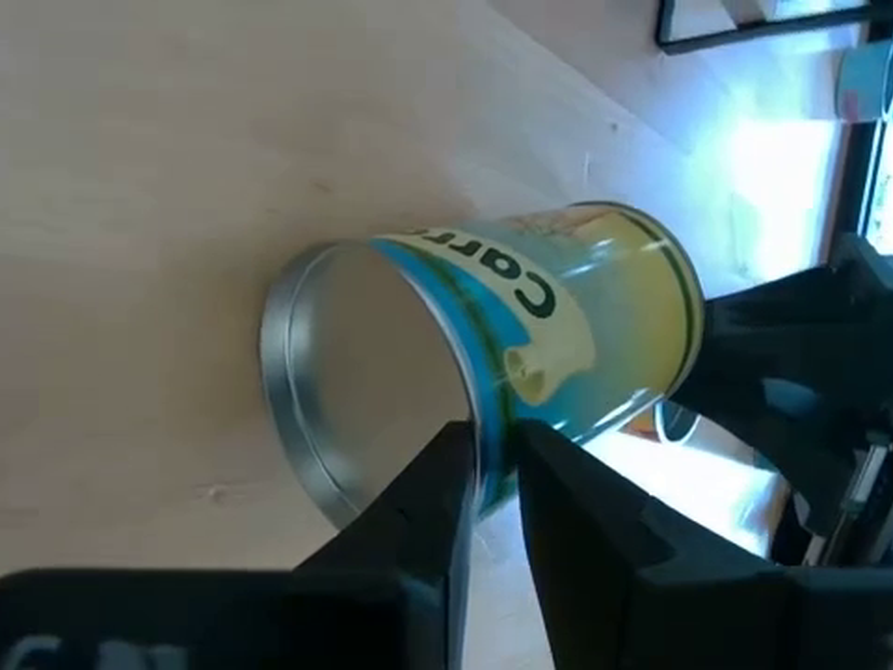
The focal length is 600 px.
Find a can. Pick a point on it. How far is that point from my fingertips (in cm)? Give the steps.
Where the fingertips would meet: pixel (486, 446), depth ≈ 11.0 cm
Can: pixel (497, 322), depth ≈ 11.0 cm
Forward = object depth - fingertip depth = 11.0 - 11.0 = 0.0 cm
Right of the fingertips ≈ 0.2 cm
Down from the fingertips ≈ -2.2 cm
Total distance = sqrt(forward^2 + right^2 + down^2) = sqrt(0.0^2 + 0.2^2 + (-2.2)^2) = 2.2 cm
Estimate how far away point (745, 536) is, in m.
0.527
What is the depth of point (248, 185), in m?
0.137
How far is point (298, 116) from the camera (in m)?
0.143
